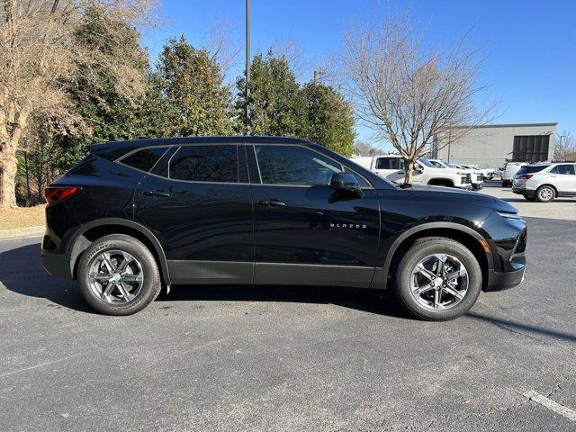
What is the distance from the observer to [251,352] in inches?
134

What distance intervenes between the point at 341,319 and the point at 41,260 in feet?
10.1

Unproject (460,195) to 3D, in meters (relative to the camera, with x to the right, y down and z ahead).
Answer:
(1.66, -0.19, 4.09)

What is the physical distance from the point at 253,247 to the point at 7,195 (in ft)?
35.5

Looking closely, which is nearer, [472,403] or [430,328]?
[472,403]

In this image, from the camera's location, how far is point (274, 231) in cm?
402

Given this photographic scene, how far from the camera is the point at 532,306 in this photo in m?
4.54

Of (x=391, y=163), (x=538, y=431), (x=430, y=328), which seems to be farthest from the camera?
(x=391, y=163)

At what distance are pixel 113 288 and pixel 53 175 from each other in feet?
45.1

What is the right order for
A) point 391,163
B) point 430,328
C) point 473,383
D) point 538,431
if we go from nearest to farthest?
point 538,431 → point 473,383 → point 430,328 → point 391,163

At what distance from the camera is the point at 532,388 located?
9.53 feet

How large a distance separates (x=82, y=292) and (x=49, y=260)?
49 cm

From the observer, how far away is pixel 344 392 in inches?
112

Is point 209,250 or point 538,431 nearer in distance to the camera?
point 538,431

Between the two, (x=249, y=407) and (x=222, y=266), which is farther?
(x=222, y=266)

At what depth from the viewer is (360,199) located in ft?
13.1

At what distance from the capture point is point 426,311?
13.2ft

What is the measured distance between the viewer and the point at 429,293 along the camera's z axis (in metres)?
4.08

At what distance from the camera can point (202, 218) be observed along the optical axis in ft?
13.3

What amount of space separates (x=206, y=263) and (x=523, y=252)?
308 centimetres

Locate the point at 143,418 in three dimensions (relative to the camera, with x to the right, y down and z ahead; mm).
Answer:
(-869, 1221, 2555)

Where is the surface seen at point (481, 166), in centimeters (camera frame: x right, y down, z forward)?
(3195, -808, 6994)

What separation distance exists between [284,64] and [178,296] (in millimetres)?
14513
